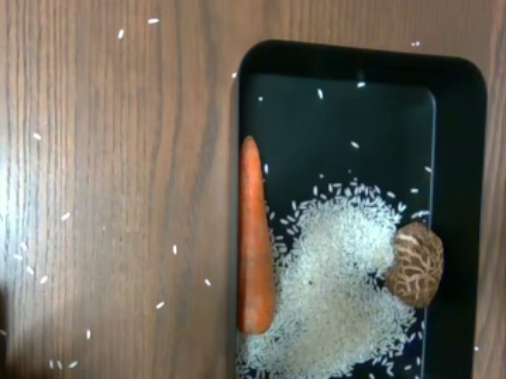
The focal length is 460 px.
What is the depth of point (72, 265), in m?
0.310
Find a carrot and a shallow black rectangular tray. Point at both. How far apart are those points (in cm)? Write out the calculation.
Carrot: at (257, 275), depth ≈ 30.9 cm
Shallow black rectangular tray: at (307, 107), depth ≈ 33.3 cm
Offset across the image ≈ 12.7 cm
Depth offset = 33.3 - 30.9 = 2.4 cm
Total distance = √(offset across the image² + depth offset²) = √(12.7² + 2.4²) = 12.9 cm
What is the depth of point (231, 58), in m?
0.321
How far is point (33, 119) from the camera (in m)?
0.297
